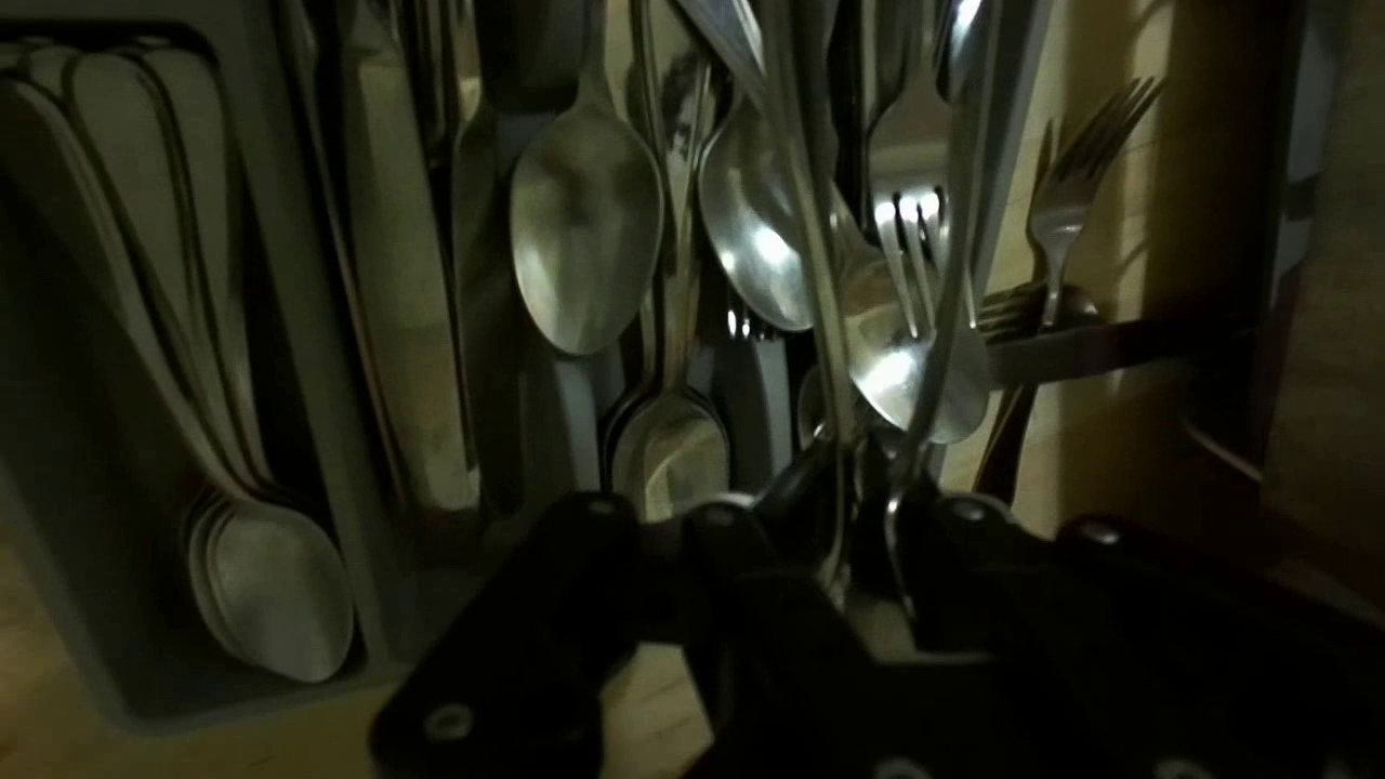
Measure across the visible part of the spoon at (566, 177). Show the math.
Physical span ≈ 3.7 cm
Opposite edges: (513, 177), (659, 177)
Span in the image = 659 - 513 = 146 px
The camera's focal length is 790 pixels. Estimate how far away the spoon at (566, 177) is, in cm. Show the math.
Depth = focal length × physical span / span in the image = 790 × 3.7 / 146 = 20.0 cm
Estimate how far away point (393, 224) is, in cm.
19.7
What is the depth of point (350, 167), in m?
0.188
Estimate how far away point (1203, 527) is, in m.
0.426
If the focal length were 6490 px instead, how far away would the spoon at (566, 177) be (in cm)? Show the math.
Depth = focal length × physical span / span in the image = 6490 × 3.7 / 146 = 164.5 cm
